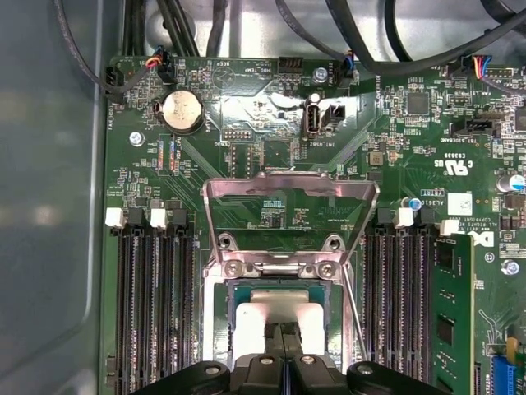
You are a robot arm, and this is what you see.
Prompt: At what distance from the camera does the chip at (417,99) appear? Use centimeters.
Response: 17.2 cm.

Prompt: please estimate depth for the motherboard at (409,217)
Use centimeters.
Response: 15.1 cm.

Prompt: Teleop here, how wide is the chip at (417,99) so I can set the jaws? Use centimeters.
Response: 1.1 cm.

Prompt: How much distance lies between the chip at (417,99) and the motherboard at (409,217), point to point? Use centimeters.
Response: 6.6 cm.

